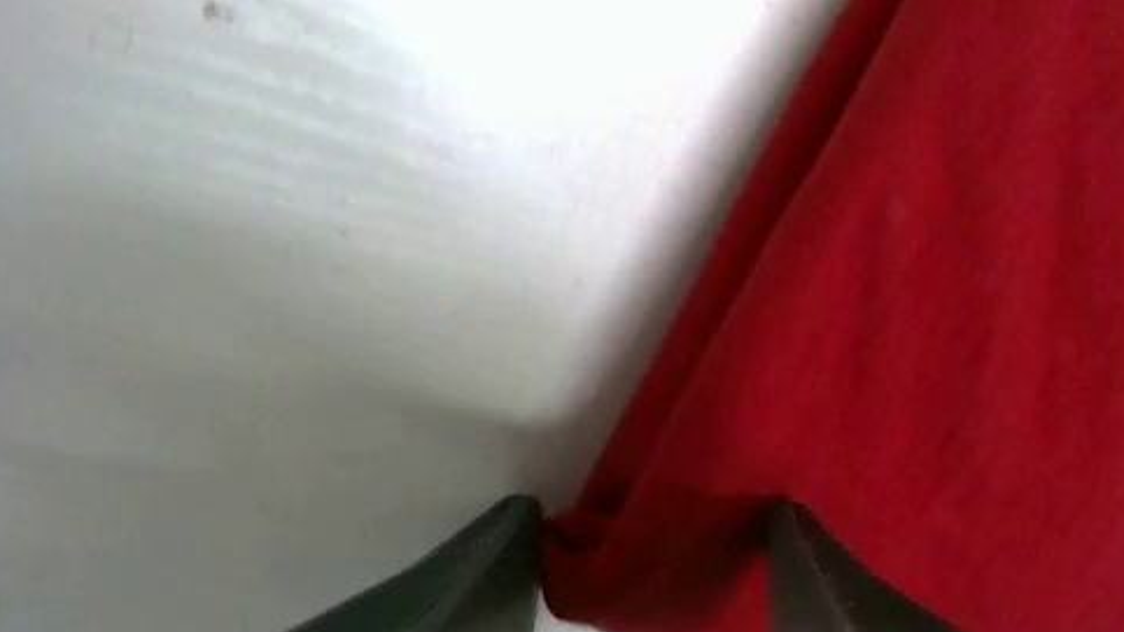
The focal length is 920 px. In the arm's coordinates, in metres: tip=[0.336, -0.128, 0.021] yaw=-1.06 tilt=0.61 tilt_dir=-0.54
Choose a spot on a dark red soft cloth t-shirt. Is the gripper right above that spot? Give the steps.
Dark red soft cloth t-shirt: pixel (1069, 292)
Going straight down, the gripper lands at: (649, 519)
Error right in the picture ≈ 0.088 m
Error up in the picture ≈ 0.020 m
Picture right, in the arm's axes = (cos(yaw), sin(yaw)) = (cos(-1.06), sin(-1.06)) = (0.489, -0.872)
Picture up, in the arm's axes = (-sin(yaw), cos(yaw)) = (0.872, 0.489)
Move = error right * picture right + error up * picture up = 0.088 * (0.489, -0.872) + 0.020 * (0.872, 0.489) = (0.060, -0.067) m
Target = tip + move = (0.336, -0.128) + (0.060, -0.067) = (0.396, -0.195) m
Distance to move = sqrt(0.060^2 + (-0.067)^2) = 0.090 m
Lined up (within 0.02 m)? 0.090 >= 0.02, so no
